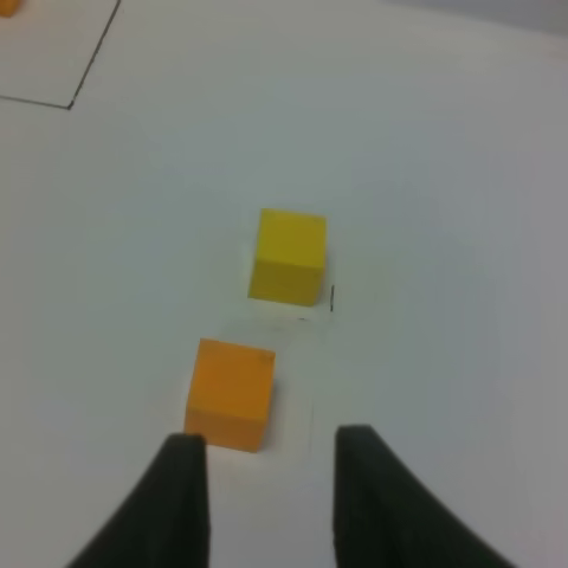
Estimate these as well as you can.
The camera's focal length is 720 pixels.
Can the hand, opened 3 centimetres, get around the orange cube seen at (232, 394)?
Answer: No
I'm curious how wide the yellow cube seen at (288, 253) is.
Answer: Somewhere near 4.0 centimetres.
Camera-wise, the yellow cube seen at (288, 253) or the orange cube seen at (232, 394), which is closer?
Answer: Going with the orange cube.
